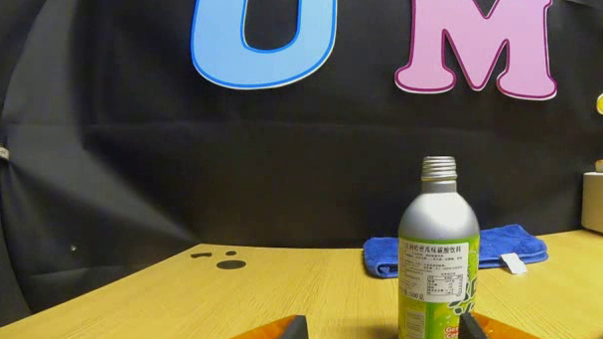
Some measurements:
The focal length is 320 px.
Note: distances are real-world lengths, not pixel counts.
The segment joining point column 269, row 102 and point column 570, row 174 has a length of 65.0 cm.
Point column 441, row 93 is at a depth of 51.2 cm.
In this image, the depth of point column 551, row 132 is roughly 48.9 cm.
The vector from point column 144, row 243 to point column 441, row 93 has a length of 68.4 cm.
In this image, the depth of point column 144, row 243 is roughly 61.2 cm.
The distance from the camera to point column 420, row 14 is 48.7 cm.
